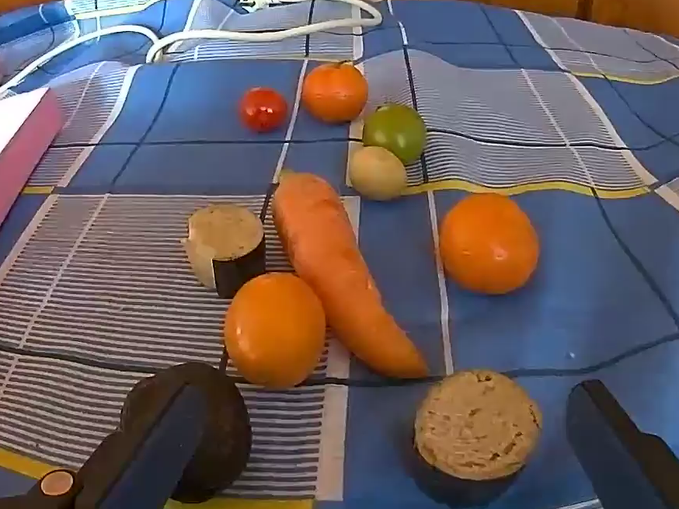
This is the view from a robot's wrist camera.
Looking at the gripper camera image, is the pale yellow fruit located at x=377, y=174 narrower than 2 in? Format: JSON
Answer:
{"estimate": true}
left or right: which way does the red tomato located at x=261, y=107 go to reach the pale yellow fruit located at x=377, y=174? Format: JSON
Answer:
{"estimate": "right"}
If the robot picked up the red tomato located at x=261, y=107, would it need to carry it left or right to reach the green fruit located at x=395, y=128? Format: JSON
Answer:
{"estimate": "right"}
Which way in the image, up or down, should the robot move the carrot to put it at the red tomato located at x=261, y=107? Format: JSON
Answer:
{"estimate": "up"}
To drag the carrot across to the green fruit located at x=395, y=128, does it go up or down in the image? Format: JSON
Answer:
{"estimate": "up"}
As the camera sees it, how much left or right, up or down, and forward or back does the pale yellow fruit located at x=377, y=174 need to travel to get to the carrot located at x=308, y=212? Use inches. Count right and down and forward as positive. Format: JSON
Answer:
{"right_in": -1.0, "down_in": 0.8, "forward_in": -1.4}
